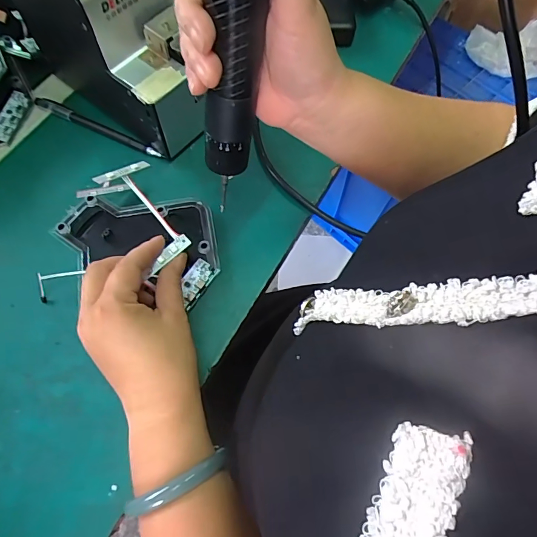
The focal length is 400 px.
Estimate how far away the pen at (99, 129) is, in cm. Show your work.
Opposite edges: (36, 98), (161, 158)
Physical size across the view ≈ 14.9 cm
Apparent size = √((161 − 36)² + (158 − 98)²) = 139 px
Depth = focal length × physical size / apparent size = 400 × 14.9 / 139 = 42.9 cm
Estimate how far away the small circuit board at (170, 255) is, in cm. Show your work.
Opposite edges: (146, 277), (190, 240)
Physical size across the view ≈ 4.6 cm
Apparent size = √((190 − 146)² + (277 − 240)²) = 57 px
Depth = focal length × physical size / apparent size = 400 × 4.6 / 57 = 32.3 cm
